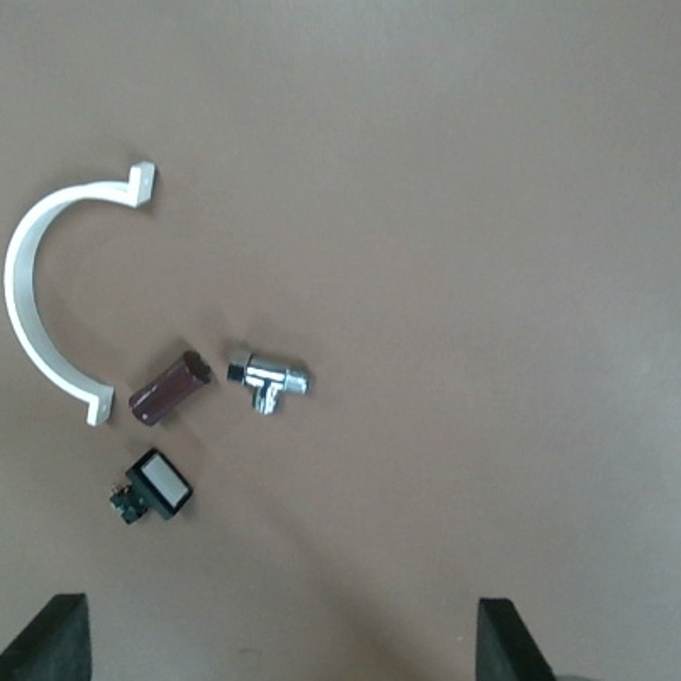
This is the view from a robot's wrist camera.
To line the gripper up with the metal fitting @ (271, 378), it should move 1.1in left and 1.6in up.
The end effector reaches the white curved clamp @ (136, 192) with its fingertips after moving 4.6in left, 6.6in up and 11.5in forward.
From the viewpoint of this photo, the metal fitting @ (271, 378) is 18.6in away.
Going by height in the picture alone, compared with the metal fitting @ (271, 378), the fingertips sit lower.
